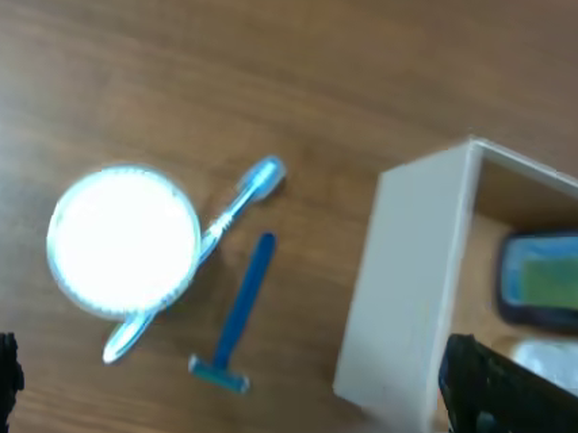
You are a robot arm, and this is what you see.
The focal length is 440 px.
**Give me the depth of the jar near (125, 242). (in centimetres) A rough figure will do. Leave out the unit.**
23

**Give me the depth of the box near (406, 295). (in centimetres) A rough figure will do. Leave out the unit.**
29

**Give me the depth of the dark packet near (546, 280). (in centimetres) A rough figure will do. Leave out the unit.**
33

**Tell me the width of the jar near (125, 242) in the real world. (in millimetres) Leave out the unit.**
80

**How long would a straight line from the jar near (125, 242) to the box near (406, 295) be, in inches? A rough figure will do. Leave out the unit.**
7

